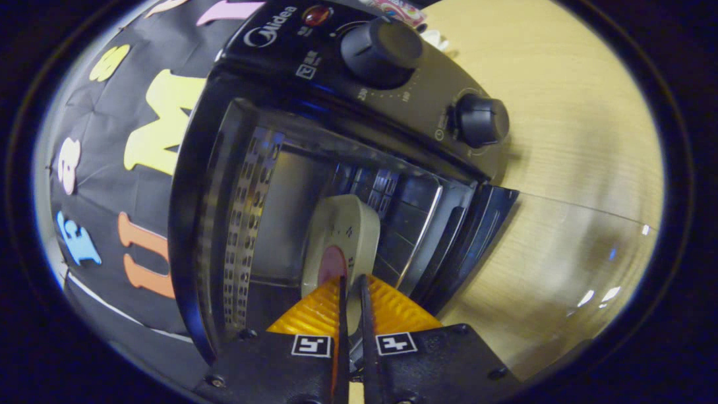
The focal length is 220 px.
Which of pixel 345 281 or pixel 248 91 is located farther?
pixel 345 281

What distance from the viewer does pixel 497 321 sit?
0.381 feet

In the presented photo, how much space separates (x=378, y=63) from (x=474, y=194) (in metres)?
0.12

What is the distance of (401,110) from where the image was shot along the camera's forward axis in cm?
8.3

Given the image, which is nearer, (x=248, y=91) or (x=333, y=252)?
(x=248, y=91)

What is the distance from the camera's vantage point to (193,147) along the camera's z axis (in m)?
0.06

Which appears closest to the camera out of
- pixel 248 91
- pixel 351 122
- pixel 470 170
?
pixel 248 91

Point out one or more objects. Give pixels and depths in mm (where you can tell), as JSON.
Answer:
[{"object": "table", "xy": [569, 84]}, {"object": "plate", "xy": [345, 236], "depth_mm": 162}, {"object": "electric oven", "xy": [293, 151]}, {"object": "glass door", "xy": [556, 262]}]

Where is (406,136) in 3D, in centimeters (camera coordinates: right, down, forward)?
(2.2, -3.5, 9.2)

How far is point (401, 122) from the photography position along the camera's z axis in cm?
8.5

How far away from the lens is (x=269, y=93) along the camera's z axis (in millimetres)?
64

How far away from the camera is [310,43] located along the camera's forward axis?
0.184ft

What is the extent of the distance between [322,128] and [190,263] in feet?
0.33

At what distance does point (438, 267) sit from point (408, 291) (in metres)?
0.04

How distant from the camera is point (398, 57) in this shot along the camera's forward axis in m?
0.06

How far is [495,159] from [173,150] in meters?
0.63

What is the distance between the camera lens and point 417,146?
99 mm

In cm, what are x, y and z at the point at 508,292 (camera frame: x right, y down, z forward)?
(11.7, 8.0, 11.8)
